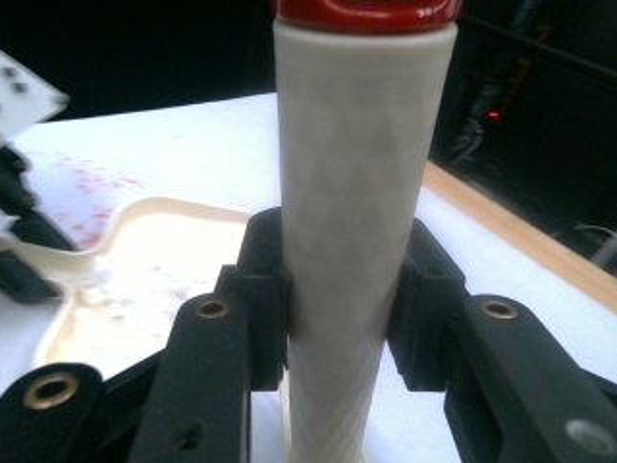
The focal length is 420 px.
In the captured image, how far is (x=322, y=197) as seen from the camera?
0.225 feet

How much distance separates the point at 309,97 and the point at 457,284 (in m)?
0.043

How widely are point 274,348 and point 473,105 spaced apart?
74.81 inches

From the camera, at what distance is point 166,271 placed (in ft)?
0.953

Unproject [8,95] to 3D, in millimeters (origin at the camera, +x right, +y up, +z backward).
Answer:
(-130, 59, -177)

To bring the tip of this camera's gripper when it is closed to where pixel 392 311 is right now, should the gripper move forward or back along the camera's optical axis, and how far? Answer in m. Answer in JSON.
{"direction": "back", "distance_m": 0.025}

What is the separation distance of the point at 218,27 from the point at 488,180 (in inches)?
53.59

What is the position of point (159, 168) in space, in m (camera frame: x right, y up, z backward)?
(-0.139, 0.058, -0.385)

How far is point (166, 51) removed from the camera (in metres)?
1.173

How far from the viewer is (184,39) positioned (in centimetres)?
119.5

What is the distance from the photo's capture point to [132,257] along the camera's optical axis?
29.1cm

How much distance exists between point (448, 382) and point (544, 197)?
1901mm

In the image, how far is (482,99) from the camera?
69.56 inches

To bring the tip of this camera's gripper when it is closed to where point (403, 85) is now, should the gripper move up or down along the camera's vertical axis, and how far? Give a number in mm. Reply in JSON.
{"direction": "up", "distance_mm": 27}

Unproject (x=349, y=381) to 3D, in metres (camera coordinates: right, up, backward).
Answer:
(0.009, -0.033, -0.093)

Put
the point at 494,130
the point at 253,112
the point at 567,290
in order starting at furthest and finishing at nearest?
the point at 494,130 → the point at 253,112 → the point at 567,290

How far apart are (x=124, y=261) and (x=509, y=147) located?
1.895 metres

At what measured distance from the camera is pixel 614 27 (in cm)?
152.7

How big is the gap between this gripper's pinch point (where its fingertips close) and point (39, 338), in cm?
20.5

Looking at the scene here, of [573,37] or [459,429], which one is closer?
[459,429]

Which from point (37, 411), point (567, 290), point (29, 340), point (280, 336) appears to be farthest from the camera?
point (567, 290)

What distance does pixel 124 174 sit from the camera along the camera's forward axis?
366 millimetres

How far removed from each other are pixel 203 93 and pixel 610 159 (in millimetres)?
1414

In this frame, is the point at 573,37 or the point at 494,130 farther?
the point at 494,130

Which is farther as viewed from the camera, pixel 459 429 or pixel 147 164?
pixel 147 164

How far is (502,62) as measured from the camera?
1.733 meters

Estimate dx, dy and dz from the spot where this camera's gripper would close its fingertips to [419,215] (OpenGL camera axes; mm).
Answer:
(104, 23, -309)
